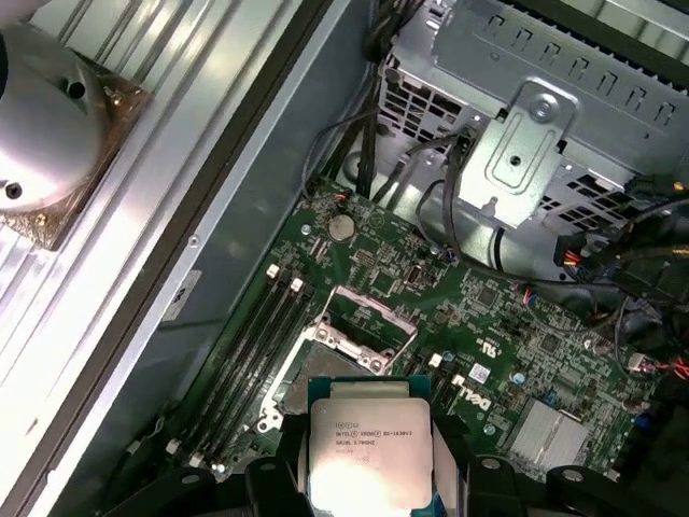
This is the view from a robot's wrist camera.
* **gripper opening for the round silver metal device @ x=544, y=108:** 2cm.
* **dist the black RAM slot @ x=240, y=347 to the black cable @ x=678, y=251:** 29cm.
